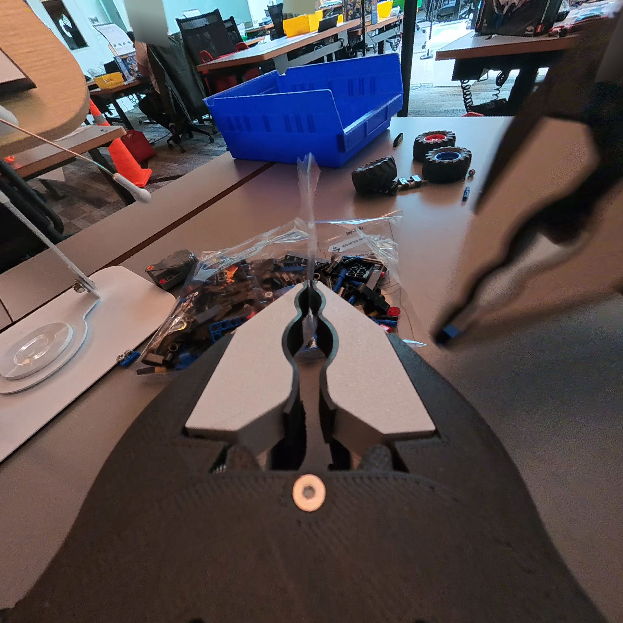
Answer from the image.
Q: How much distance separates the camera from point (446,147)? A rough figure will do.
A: 0.35 metres
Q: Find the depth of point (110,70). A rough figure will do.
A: 3.69 metres
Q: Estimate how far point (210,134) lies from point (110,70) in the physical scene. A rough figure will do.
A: 1.98 metres
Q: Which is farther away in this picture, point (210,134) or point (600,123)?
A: Point (210,134)
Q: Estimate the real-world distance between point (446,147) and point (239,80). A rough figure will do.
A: 2.31 metres
